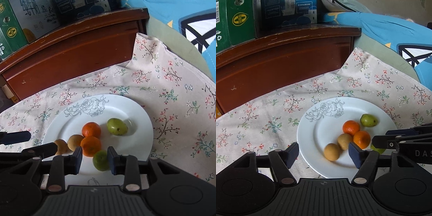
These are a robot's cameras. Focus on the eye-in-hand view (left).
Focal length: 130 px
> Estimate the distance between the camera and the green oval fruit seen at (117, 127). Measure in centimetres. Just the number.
20.4
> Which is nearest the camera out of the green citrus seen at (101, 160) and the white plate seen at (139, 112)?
green citrus
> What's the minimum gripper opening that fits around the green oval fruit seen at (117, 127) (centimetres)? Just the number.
3.3
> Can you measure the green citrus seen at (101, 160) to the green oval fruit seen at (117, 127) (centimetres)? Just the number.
6.1
